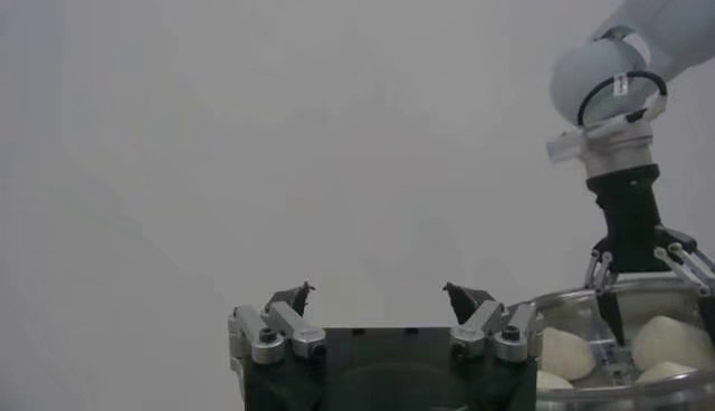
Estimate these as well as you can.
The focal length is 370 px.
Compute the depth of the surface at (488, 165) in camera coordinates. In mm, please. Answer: ~663 mm
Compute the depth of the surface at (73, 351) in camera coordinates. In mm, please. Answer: ~642 mm
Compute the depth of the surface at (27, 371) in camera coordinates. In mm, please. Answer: ~638 mm
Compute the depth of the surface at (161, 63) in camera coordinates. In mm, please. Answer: ~653 mm
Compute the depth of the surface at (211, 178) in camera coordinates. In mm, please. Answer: ~651 mm
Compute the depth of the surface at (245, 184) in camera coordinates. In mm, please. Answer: ~652 mm
